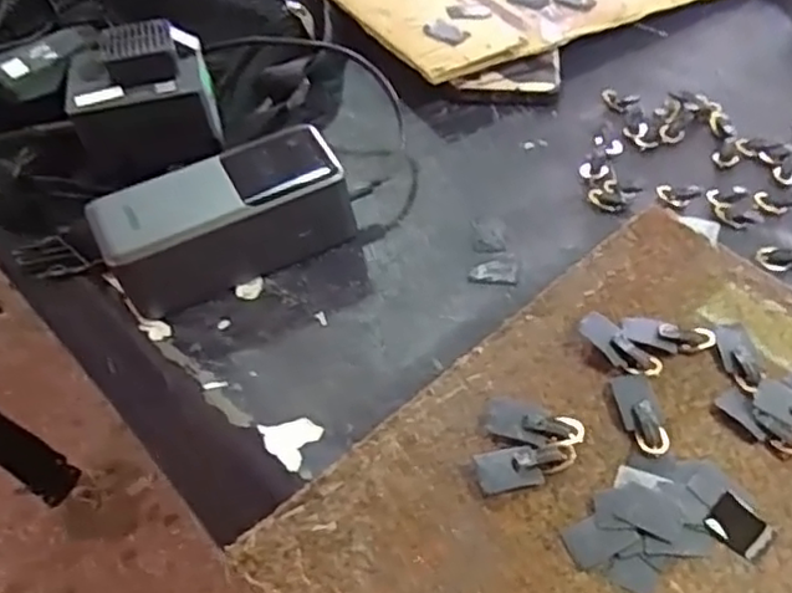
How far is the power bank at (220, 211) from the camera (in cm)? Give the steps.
Edge pixels: (105, 268), (346, 180)
Real size: about 14.1 cm
Size in the image = sqrt((346 - 105)^2 + (268 - 180)^2) = 257 px
Focal length: about 780 px
Depth = focal length * real size / size in the image = 780 * 14.1 / 257 = 42.8 cm
